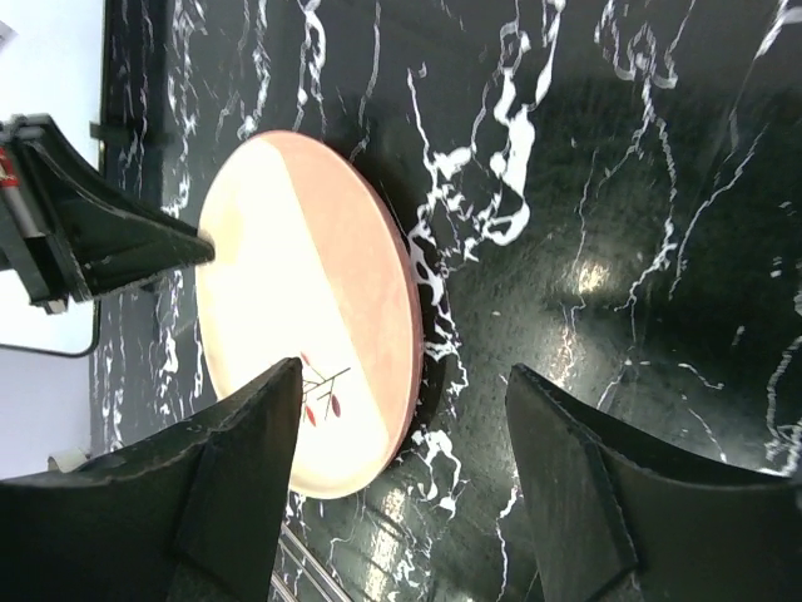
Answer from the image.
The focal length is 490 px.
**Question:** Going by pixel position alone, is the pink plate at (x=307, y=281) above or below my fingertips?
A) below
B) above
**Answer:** B)

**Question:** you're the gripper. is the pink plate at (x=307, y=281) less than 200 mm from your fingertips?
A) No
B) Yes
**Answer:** B)

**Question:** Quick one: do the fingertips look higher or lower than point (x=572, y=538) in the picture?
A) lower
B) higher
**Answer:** B)

